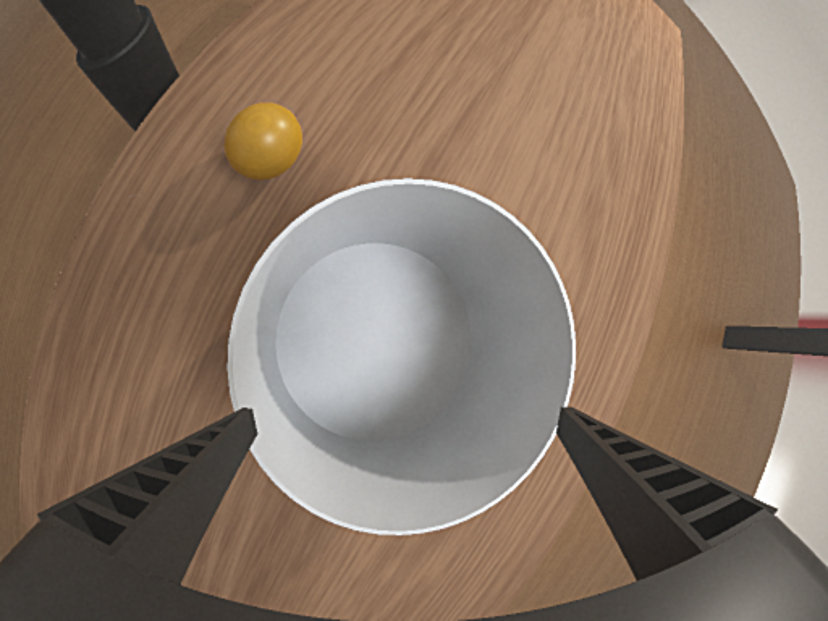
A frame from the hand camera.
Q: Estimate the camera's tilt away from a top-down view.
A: about 16°
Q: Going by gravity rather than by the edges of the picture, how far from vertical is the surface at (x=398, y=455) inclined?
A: about 3°
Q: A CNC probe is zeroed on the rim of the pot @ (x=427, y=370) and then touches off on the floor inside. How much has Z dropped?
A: about 12 cm
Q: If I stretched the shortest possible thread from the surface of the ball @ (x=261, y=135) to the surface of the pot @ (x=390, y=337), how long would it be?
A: about 6 cm
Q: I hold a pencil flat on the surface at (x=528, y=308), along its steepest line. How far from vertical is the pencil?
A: about 2°
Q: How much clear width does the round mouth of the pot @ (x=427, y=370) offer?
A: about 16 cm
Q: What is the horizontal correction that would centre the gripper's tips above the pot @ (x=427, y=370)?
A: about 2 cm
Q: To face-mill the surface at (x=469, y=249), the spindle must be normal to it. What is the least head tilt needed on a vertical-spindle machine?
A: about 88°
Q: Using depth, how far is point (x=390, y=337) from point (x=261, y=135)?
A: about 17 cm
